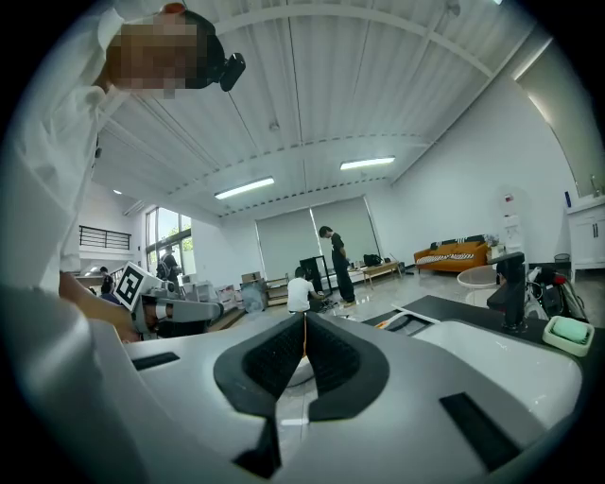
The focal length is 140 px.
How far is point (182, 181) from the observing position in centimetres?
211.9

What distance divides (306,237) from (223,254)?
8.894 ft

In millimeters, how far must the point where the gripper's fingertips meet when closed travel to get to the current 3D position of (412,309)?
613

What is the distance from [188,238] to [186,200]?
2.727m

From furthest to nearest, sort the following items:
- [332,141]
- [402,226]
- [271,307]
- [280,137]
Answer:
[402,226]
[271,307]
[332,141]
[280,137]

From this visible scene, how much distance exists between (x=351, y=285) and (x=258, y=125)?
3.029m

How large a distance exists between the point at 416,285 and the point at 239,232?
4861 mm

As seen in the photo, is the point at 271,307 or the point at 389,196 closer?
the point at 271,307

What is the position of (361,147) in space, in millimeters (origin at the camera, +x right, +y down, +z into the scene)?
(1107, -1858, 2391)

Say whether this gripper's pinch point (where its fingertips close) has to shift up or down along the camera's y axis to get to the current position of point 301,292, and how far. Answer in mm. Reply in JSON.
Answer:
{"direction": "down", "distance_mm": 760}

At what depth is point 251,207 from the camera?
421.8cm

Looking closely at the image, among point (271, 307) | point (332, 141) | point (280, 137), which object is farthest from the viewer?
point (271, 307)

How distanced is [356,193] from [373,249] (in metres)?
1.810

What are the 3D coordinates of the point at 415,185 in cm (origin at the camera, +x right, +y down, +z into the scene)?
(292.8, -150.8, 308.2)

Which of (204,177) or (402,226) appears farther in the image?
(402,226)

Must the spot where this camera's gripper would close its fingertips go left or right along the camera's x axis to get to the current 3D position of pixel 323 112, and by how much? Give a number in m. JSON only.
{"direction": "right", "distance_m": 0.262}

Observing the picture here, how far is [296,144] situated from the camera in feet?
6.925

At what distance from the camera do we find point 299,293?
2.214m

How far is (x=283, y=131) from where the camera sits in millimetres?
1790

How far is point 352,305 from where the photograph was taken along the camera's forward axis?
250.1 cm

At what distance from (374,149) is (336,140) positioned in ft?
3.217

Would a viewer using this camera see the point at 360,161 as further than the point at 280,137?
Yes

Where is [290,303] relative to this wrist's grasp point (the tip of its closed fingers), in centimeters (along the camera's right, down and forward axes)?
(-23.0, 95.3, 210.3)

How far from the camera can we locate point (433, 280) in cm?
229.6

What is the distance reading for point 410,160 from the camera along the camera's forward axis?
2799 mm

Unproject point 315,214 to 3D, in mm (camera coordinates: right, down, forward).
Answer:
(308, -869, 4303)

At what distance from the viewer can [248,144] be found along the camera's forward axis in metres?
1.853
